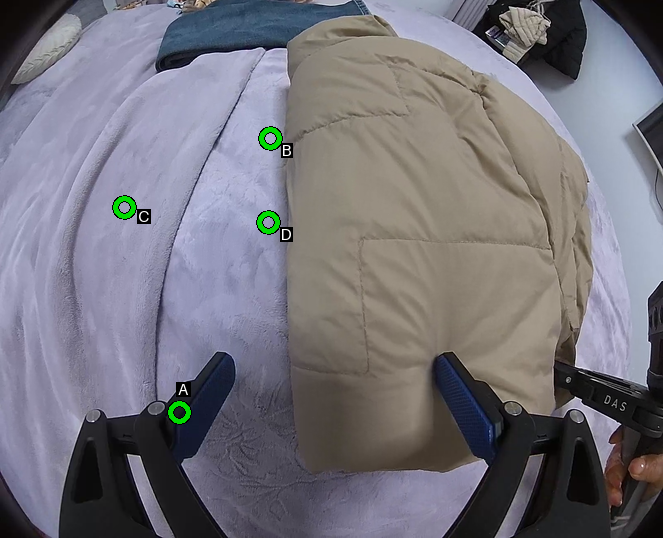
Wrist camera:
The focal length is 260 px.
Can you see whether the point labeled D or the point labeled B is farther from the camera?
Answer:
The point labeled B
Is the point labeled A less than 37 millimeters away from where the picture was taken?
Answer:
No
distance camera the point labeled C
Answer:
Approximately 158 millimeters
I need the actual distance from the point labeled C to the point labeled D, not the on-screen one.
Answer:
Approximately 134 millimeters
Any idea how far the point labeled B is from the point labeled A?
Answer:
Approximately 243 millimeters
